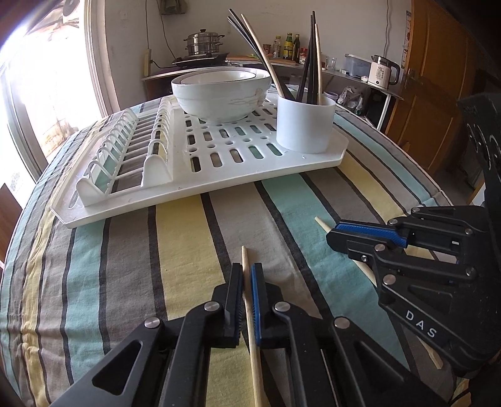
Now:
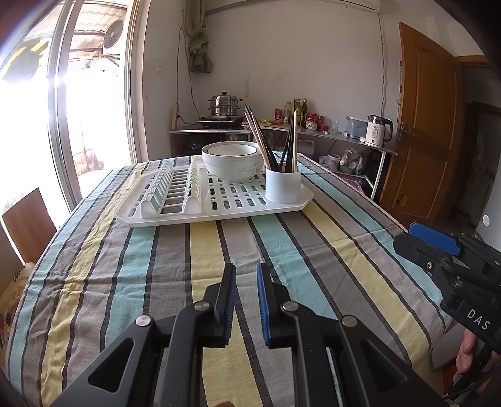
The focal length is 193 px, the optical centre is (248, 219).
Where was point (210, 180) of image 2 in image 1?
[188, 123]
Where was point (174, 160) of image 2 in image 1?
[142, 105]
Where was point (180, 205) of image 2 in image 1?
[140, 171]
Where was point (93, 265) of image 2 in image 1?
[39, 302]
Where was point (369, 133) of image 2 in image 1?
[373, 73]
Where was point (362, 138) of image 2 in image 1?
[364, 78]
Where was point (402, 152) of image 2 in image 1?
[408, 98]
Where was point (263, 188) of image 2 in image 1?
[271, 129]
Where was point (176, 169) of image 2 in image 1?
[141, 116]
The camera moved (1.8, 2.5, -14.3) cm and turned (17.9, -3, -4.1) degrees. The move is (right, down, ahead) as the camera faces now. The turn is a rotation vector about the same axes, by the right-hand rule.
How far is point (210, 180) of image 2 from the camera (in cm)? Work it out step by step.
In image 1: (188, 123)
Lens distortion: too large to triangulate
Depth ≈ 46.0 cm
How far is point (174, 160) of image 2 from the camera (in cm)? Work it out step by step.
In image 1: (142, 105)
Lens distortion: too large to triangulate
Depth ≈ 61.3 cm
